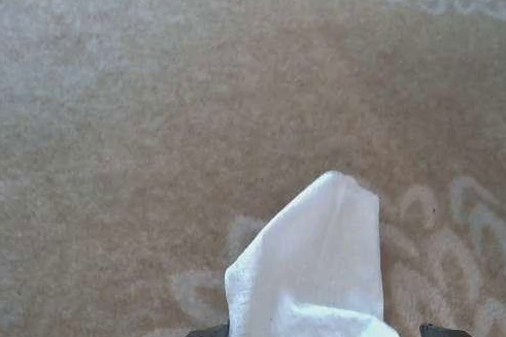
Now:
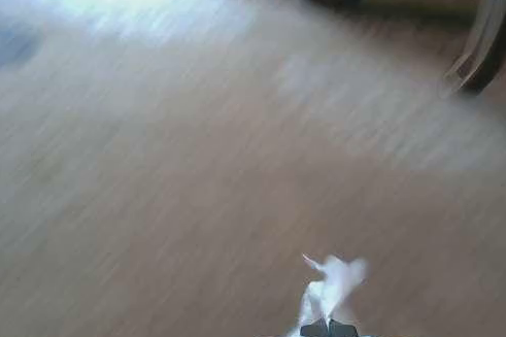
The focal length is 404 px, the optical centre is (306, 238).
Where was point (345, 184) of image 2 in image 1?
[394, 26]
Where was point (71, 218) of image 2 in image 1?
[117, 75]
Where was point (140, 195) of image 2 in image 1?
[181, 48]
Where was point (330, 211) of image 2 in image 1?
[381, 53]
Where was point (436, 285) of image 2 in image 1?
[501, 119]
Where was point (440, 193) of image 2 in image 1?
[499, 29]
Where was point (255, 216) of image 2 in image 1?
[302, 62]
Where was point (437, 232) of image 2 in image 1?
[498, 68]
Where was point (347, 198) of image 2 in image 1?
[398, 39]
